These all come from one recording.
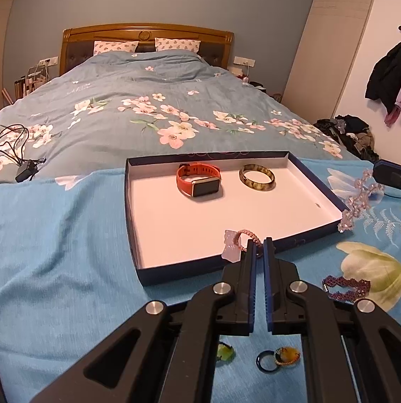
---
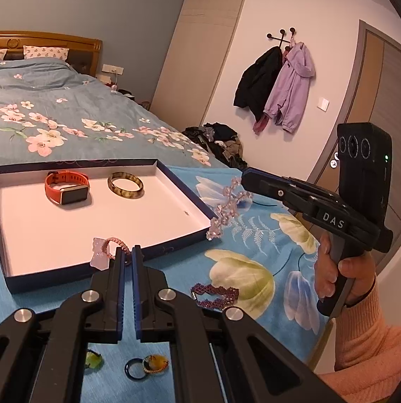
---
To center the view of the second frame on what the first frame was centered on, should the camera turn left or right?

left

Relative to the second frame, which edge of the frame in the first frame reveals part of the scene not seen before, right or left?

left

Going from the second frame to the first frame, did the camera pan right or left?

left

